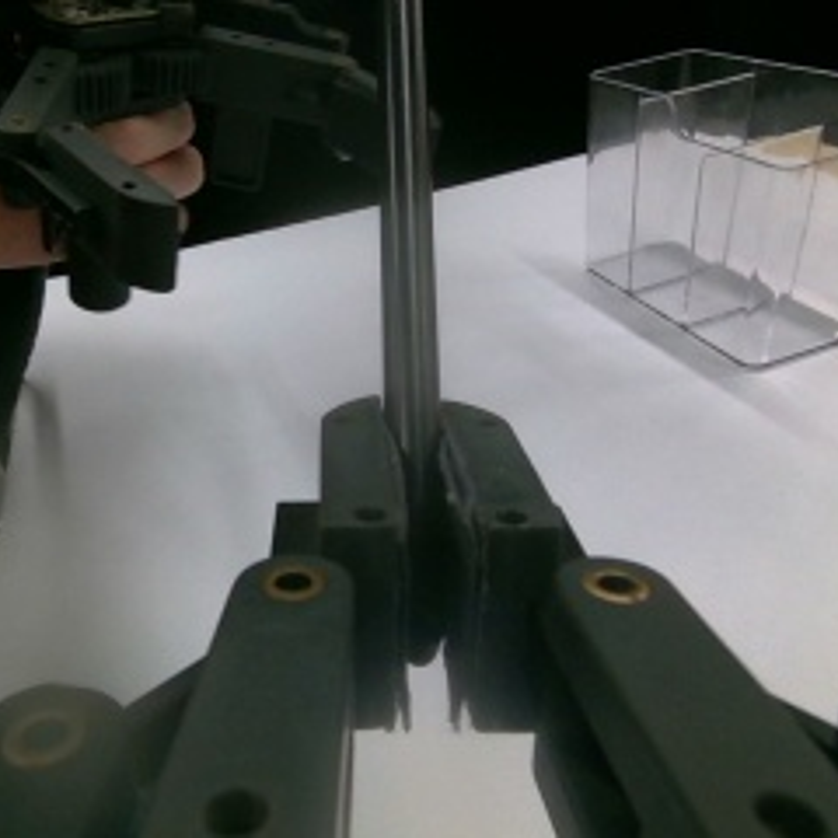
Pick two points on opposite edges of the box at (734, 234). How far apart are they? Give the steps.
Real size ≈ 12.9 cm
Endpoints: (716, 345), (764, 60)
Size in pixels = √((764 - 716)² + (345 - 60)²) = 289 px
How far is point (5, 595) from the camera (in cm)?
27.3
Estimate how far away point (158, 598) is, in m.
0.26
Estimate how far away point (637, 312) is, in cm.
36.7
